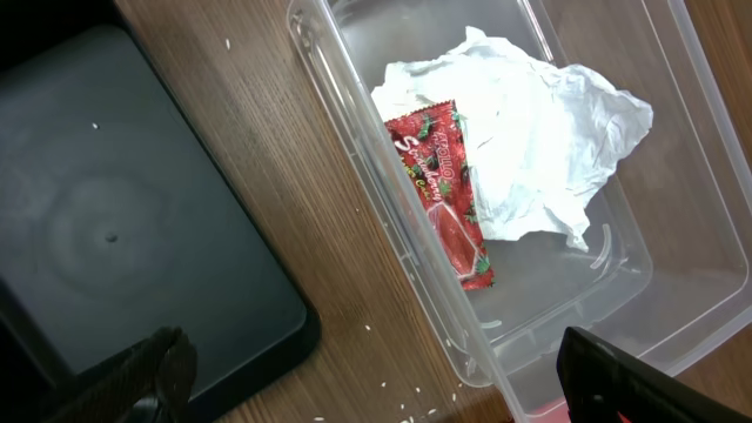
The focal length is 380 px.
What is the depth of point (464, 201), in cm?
26.7
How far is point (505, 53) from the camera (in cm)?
28.7
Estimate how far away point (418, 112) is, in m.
0.253
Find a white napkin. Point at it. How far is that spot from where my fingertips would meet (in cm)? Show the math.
Where the fingertips would meet: pixel (373, 347), depth ≈ 9.5 cm
White napkin: pixel (552, 125), depth ≈ 28.6 cm
Forward = object depth − fingertip depth = 28.6 − 9.5 = 19.1 cm
Right of the fingertips ≈ 13.4 cm
Down from the fingertips ≈ -10.0 cm
Straight-line distance = √(forward² + right² + down²) = √(19.1² + 13.4² + (-10.0)²) = 25.4 cm
